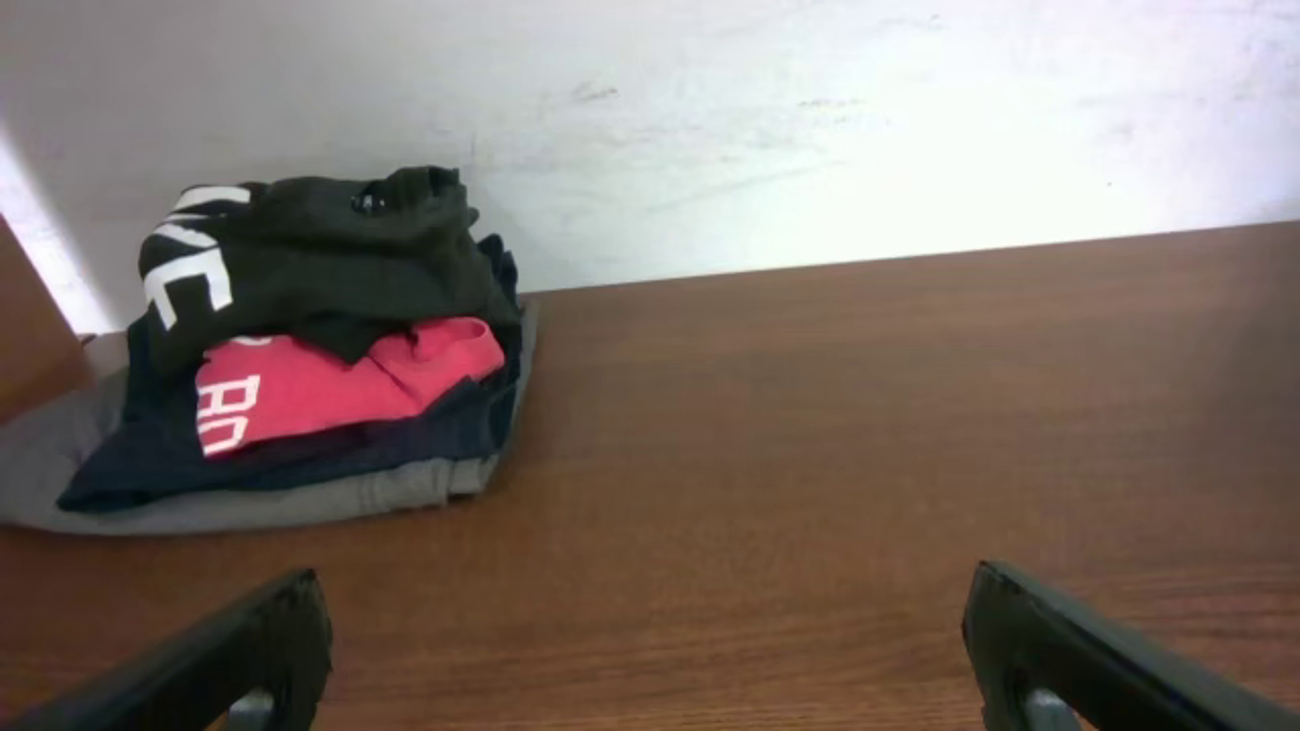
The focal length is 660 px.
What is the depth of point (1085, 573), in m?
0.294
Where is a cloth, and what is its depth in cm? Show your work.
Pixel: (281, 388)
Edges: (200, 402), (496, 342)
Size in the image = √((496 − 200)² + (402 − 342)²) = 302 px
Physical size ≈ 15.9 cm
Depth = focal length × physical size ÷ size in the image = 660 × 15.9 ÷ 302 = 34.7 cm
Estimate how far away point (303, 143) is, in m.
0.558
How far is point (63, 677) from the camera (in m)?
0.296
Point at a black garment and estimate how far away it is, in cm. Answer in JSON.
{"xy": [346, 260], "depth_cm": 38.2}
